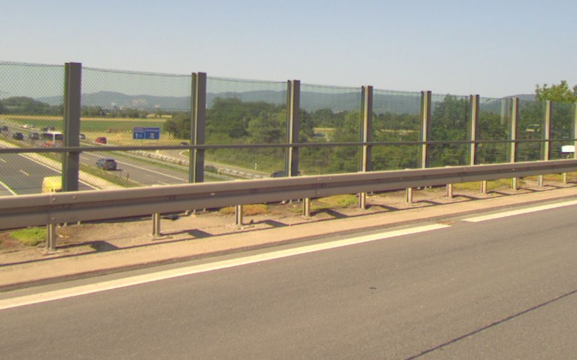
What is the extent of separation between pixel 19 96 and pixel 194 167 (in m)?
2.80

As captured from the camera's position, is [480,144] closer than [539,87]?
Yes

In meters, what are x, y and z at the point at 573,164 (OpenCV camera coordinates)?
(6.76, -0.39, 15.44)

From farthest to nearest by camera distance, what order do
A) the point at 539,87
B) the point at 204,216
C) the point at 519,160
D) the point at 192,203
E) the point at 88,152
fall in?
the point at 539,87
the point at 519,160
the point at 204,216
the point at 88,152
the point at 192,203

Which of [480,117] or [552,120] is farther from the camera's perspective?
[552,120]

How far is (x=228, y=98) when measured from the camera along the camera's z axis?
9.59 metres

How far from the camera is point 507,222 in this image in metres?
9.94

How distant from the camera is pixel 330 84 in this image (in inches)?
439

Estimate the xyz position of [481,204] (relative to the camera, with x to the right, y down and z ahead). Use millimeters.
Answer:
(3429, 413, 11550)

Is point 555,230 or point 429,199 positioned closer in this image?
point 555,230

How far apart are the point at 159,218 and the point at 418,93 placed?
6752mm

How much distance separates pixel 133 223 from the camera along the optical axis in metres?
8.33

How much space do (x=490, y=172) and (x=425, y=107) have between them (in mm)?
1828

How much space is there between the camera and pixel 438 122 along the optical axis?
45.5ft

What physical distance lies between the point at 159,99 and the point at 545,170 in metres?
9.32

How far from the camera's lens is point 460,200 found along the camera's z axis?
1197 centimetres

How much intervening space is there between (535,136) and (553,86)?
5470cm

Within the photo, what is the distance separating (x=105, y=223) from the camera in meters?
8.06

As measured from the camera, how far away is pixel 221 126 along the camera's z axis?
9627mm

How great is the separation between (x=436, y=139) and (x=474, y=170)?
138cm

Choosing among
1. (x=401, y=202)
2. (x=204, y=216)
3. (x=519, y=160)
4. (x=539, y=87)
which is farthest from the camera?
(x=539, y=87)

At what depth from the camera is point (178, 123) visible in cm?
906

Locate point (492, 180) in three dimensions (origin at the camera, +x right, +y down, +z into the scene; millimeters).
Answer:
(4632, -13, 14700)
